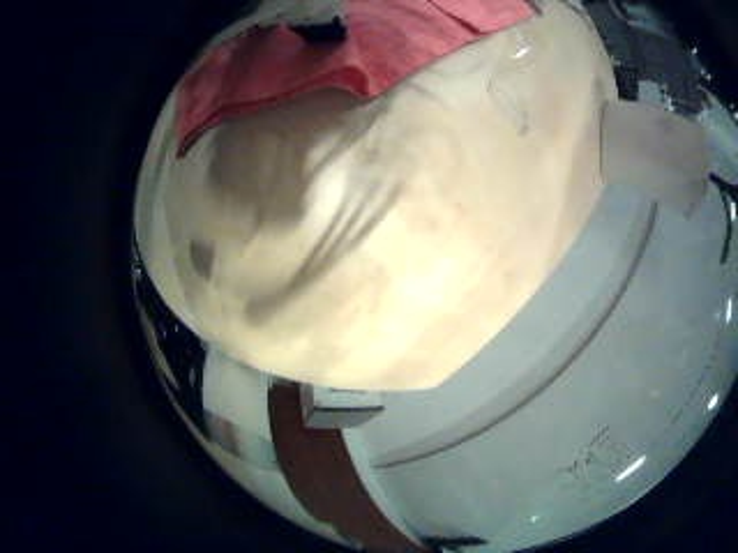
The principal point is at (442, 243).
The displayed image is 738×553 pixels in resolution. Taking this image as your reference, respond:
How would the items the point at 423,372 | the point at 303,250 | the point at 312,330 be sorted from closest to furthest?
1. the point at 303,250
2. the point at 312,330
3. the point at 423,372

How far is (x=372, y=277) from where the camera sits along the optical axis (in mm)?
119

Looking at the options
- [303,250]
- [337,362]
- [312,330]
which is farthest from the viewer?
[337,362]

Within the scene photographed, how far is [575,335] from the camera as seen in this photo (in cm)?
50.2

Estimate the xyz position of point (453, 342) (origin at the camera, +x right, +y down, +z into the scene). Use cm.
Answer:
(1.5, 13.9, 22.2)

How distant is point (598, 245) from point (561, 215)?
24.64 inches

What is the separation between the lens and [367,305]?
0.419 feet

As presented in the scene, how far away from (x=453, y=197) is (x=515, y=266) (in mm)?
134

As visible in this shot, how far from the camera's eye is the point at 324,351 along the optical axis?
126mm

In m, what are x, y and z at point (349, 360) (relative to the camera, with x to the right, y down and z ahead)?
(-0.099, 0.124, 0.146)

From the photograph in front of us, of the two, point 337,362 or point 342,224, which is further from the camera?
point 337,362

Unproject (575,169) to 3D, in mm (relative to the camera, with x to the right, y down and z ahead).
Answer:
(182, -102, 188)

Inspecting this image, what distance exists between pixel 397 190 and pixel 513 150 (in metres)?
0.101

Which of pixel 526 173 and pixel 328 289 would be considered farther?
pixel 526 173

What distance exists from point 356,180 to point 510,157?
12.0cm

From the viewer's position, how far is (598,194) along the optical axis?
27.4 cm

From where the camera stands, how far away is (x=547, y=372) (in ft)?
1.612

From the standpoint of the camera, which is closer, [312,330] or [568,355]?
[312,330]

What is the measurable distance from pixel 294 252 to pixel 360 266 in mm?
45

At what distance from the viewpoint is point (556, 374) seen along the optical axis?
1.536 ft

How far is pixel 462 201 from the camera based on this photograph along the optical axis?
0.417ft

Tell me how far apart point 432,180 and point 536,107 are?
0.123 m

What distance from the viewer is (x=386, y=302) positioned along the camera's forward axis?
0.444ft
